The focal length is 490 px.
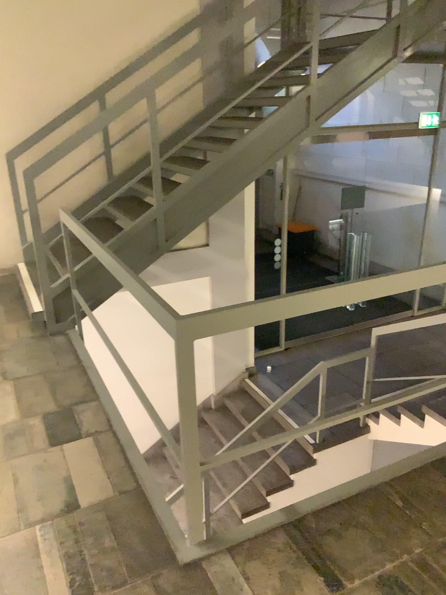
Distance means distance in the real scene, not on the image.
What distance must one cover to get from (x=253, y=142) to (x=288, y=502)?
2.66m

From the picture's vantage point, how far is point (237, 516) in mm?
1910

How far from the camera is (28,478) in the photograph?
2.11 metres

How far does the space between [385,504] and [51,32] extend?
4.41 m

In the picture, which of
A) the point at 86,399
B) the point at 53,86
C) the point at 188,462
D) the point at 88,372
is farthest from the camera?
the point at 53,86

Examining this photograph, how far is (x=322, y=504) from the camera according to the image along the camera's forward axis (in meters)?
1.97

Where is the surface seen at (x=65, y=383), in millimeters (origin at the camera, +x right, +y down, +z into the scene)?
(-916, 540, 2887)

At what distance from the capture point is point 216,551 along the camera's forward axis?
1768 millimetres

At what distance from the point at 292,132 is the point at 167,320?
2732mm

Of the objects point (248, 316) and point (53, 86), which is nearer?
point (248, 316)

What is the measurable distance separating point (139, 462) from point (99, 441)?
11.0 inches

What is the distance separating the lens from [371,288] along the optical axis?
1916 mm

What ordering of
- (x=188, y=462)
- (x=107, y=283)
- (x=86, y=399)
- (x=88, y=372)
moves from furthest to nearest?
(x=107, y=283) > (x=88, y=372) > (x=86, y=399) > (x=188, y=462)

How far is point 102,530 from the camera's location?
1858mm

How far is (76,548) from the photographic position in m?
1.78

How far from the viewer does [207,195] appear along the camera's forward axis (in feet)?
12.2

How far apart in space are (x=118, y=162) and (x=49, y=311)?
2.02 meters

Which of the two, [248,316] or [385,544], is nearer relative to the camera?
[248,316]

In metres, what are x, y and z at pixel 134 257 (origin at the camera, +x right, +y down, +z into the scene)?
(-0.63, -0.24, 3.59)

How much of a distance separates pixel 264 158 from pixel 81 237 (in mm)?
1854

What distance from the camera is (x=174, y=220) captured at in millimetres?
3648

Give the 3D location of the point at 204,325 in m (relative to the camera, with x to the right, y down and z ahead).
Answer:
(-0.06, 0.11, 1.55)
